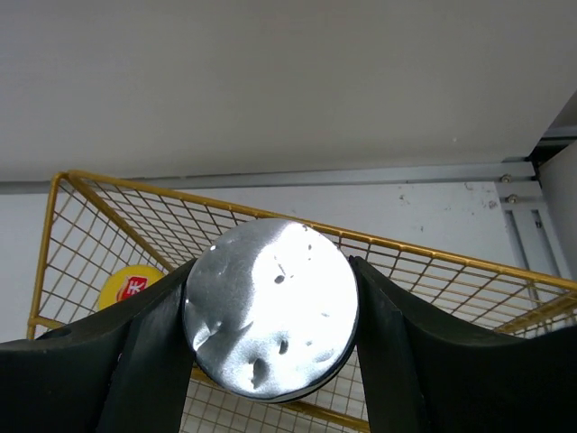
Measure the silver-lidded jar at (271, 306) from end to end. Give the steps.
Physical size ≈ 5.7 cm
Endpoints: (265, 402), (277, 219)
Size in the image = √((277 - 265)² + (402 - 219)²) = 183 px
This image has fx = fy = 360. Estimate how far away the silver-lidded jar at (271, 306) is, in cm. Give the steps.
Distance from the camera = focal length · physical size / size in the image = 360 · 5.7 / 183 = 11.2 cm
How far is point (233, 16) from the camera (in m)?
0.297
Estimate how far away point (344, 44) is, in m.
0.317
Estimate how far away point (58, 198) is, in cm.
47.9
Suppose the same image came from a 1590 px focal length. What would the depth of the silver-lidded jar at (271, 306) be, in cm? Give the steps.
Distance from the camera = focal length · physical size / size in the image = 1590 · 5.7 / 183 = 49.5 cm
